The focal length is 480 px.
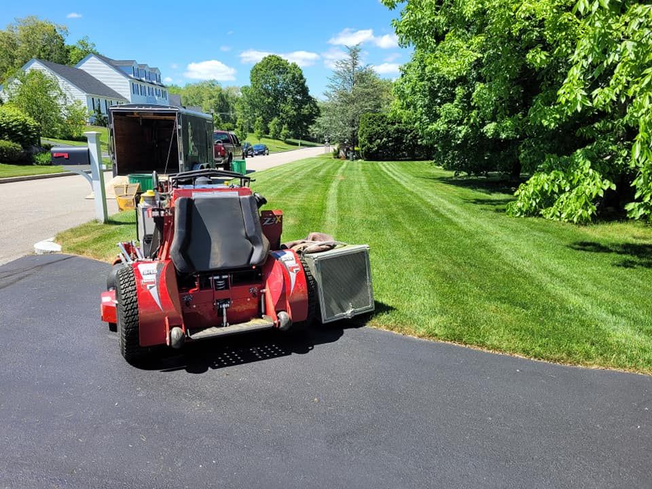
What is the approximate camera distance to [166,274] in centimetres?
419

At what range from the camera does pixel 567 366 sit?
4.39 metres

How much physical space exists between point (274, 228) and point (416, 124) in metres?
14.2

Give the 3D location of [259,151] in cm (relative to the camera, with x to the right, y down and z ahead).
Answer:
(-652, -919, 4738)

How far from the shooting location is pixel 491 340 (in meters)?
4.82

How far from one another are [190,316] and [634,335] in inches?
175

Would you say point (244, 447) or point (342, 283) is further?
point (342, 283)

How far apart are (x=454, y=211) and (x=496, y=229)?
7.73ft

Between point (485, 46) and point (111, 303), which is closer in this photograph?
point (111, 303)

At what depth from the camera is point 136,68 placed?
64.0 m

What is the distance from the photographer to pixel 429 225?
10656 millimetres

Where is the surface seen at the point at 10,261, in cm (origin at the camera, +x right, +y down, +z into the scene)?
(-496, 27, 757)

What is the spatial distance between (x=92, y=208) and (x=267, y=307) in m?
10.1

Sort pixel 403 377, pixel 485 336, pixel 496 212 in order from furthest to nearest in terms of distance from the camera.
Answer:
pixel 496 212, pixel 485 336, pixel 403 377

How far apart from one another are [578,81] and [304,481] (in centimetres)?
679

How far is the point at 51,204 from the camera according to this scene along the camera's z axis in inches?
519

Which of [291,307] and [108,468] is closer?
[108,468]

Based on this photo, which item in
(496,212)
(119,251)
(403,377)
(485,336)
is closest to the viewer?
(403,377)

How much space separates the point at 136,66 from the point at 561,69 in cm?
6340

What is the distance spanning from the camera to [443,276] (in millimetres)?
6887

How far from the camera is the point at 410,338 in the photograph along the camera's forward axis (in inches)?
195

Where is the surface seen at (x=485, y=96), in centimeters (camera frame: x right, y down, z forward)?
(408, -378, 1227)

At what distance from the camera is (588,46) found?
6062mm
